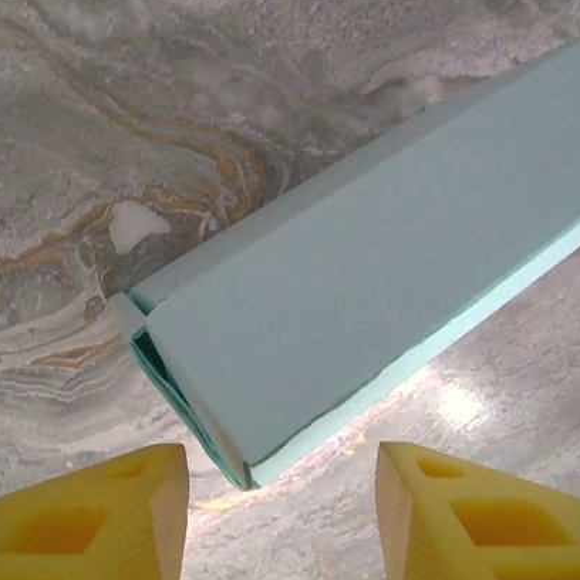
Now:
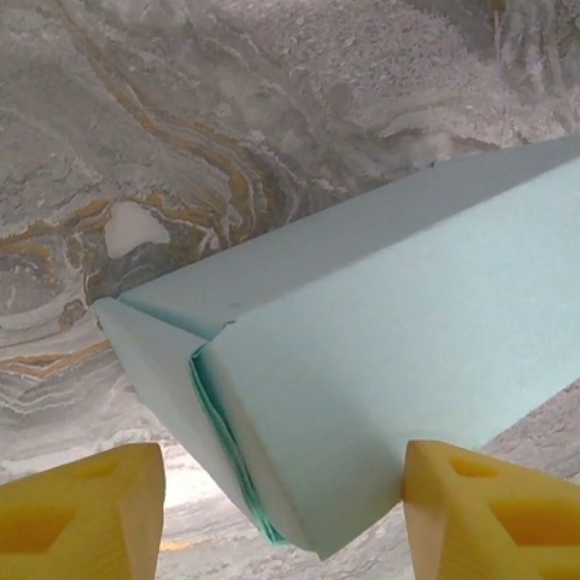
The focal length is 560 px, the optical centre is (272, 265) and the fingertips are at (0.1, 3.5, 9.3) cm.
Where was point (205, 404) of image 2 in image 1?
[157, 379]
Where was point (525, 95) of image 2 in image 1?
[516, 19]
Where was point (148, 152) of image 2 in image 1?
[136, 153]
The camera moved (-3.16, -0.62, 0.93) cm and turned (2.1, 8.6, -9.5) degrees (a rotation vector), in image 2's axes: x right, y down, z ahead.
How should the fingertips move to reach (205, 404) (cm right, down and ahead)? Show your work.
In image 1: (157, 379)
Lens distortion: small
Corrected for the turn = (157, 379) rotated by (-2.1, -8.6, 9.5) degrees = (45, 377)
Parallax in x = 45 - 205 = -160 px
Pixels from centre = 45 - 272 = -227 px
Depth = (focal length * move right - pixels from centre * move ahead) / parallax = (560 * (-3.16) - (-227) * 0.93) / (-160) = (-1769.6 - (-211.11)) / (-160) = -1558.49 / (-160) = 9.7 cm
Right of the camera = (x - centre x) * depth / focal length = (205 - 272) * 9.7 / 560 = -1.2 cm
Down from the camera = (y - centre y) * depth / focal length = (404 - 265) * 9.7 / 560 = 2.4 cm
From the fingertips = (right, down, depth) - fingertips = (-1.2, 2.4, 9.7) - (0.1, 3.5, 9.3) = (-1.3, -1.1, 0.4) cm
Would the fingertips close on that exact spot? maybe
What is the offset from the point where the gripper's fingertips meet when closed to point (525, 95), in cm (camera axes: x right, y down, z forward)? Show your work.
In image 1: (516, 19)
Lens distortion: small
Corrected for the turn = (516, 19) rotated by (-2.1, -8.6, 9.5) degrees = (452, 90)
Parallax in x = 452 - 525 = -73 px
Pixels from centre = 452 - 272 = 180 px
Depth = (focal length * move right - pixels from centre * move ahead) / parallax = (560 * (-3.16) - 180 * 0.93) / (-73) = (-1769.6 - 167.4) / (-73) = -1937 / (-73) = 26.5 cm
Right of the camera = (x - centre x) * depth / focal length = (525 - 272) * 26.5 / 560 = 12.0 cm
Down from the camera = (y - centre y) * depth / focal length = (95 - 265) * 26.5 / 560 = -8.0 cm
From the fingertips = (right, down, depth) - fingertips = (12.0, -8.0, 26.5) - (0.1, 3.5, 9.3) = (11.9, -11.5, 17.2) cm
Would the fingertips close on that exact spot? no
